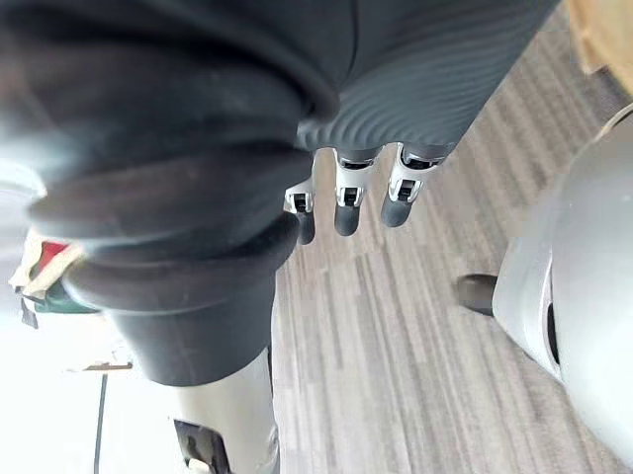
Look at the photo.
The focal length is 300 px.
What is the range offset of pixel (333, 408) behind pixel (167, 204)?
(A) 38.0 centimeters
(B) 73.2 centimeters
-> (B) 73.2 centimeters
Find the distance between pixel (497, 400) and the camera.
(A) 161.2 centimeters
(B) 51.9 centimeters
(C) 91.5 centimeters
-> (B) 51.9 centimeters
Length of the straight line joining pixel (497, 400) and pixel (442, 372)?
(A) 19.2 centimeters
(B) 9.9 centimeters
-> (B) 9.9 centimeters
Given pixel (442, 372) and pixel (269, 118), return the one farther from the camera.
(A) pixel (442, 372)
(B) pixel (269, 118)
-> (A) pixel (442, 372)
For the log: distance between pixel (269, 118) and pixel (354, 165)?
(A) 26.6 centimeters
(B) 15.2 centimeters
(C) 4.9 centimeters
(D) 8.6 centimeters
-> (D) 8.6 centimeters
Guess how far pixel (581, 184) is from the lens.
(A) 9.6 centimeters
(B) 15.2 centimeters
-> (B) 15.2 centimeters
